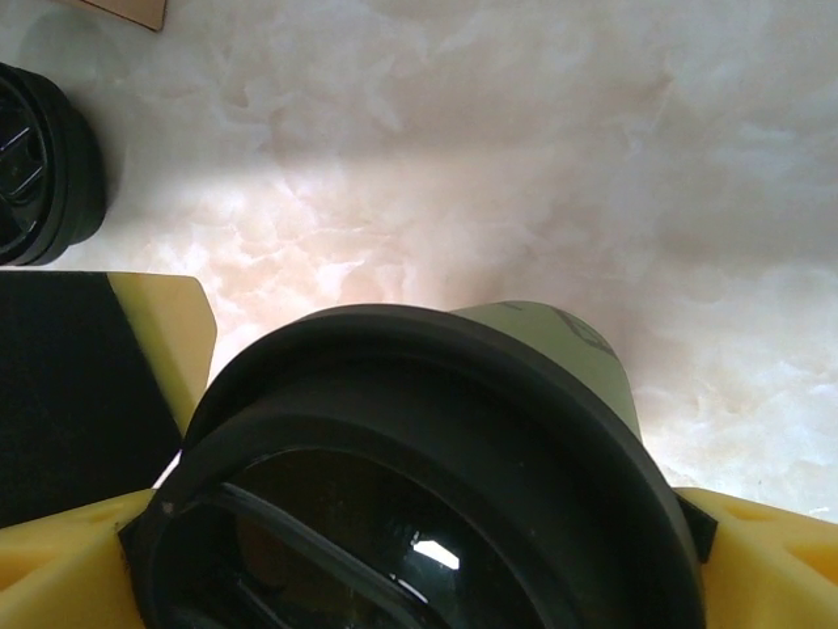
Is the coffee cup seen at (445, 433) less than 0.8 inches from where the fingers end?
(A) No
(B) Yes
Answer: A
